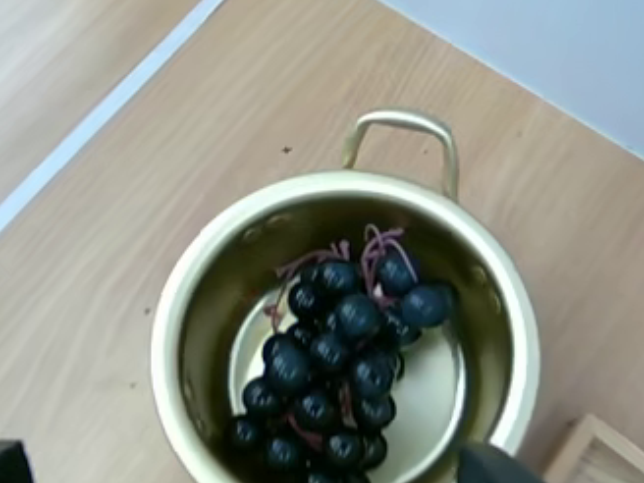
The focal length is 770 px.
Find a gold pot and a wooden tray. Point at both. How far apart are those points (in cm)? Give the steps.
Gold pot: at (468, 385), depth ≈ 37.8 cm
Wooden tray: at (597, 468), depth ≈ 36.5 cm
Offset in the image plane ≈ 7.1 cm
Depth offset = 37.8 − 36.5 = 1.3 cm
Total distance = √(offset in the image plane² + depth offset²) = √(7.1² + 1.3²) = 7.2 cm
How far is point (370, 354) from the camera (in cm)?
34.1
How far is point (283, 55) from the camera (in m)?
0.464
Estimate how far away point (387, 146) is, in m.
0.440
